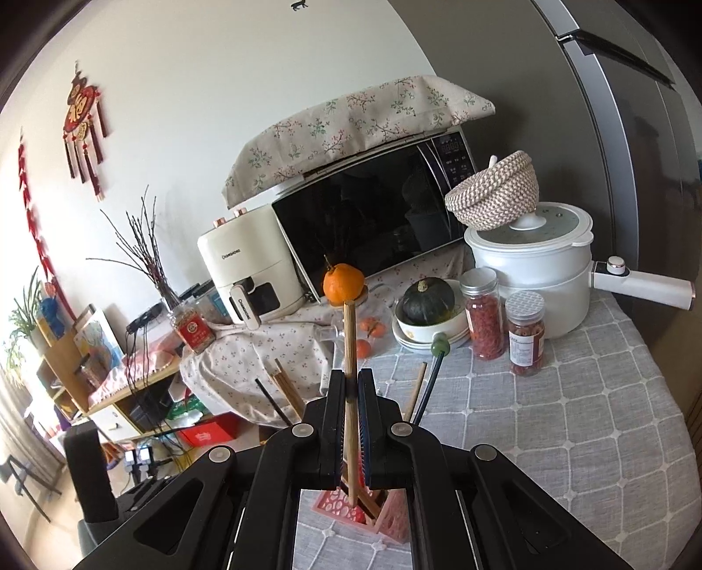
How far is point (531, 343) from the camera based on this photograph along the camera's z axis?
30.7 cm

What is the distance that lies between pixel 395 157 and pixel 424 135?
0.088 meters

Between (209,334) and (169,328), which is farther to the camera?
(169,328)

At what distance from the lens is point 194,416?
2.472 ft

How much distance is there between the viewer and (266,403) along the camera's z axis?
715mm

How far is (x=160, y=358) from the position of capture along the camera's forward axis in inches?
29.82

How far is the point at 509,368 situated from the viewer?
0.371 meters

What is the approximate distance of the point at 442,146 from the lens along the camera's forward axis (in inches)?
18.76

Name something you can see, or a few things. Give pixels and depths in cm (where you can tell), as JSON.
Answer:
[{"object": "holder", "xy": [373, 511], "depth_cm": 21.7}, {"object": "wooden chopstick", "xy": [349, 351]}]

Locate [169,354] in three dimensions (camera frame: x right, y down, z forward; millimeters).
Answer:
(-642, 161, 778)

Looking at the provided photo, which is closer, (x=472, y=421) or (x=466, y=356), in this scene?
(x=472, y=421)

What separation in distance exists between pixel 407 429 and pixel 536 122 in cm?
67.2

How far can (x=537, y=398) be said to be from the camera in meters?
0.300

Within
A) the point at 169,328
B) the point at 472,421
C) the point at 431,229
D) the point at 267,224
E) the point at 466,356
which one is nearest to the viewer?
the point at 472,421

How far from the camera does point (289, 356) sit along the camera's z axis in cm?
65.6

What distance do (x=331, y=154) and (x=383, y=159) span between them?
0.350 ft

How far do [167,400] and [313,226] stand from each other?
0.905 metres

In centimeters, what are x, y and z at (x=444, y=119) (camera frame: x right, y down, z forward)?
(18.6, -38.3, 42.9)
